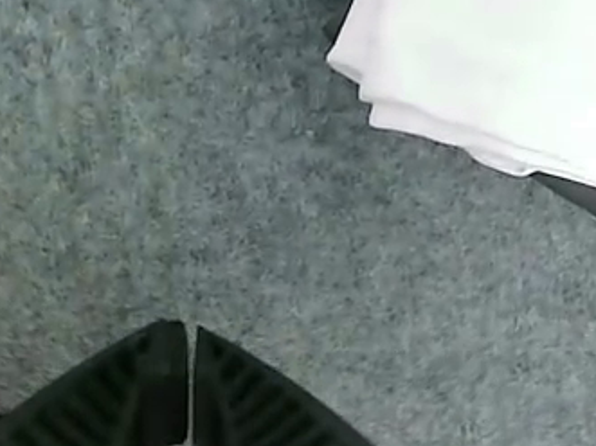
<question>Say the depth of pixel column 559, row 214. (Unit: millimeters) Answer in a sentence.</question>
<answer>Judging by eye, pixel column 559, row 214 is 253mm from the camera.</answer>
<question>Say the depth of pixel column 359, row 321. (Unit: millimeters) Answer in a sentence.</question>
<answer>Judging by eye, pixel column 359, row 321 is 240mm from the camera.</answer>
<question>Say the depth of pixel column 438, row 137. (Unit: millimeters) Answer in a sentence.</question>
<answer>Judging by eye, pixel column 438, row 137 is 186mm from the camera.</answer>
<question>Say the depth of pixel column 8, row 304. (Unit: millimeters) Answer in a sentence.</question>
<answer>Judging by eye, pixel column 8, row 304 is 219mm from the camera.</answer>
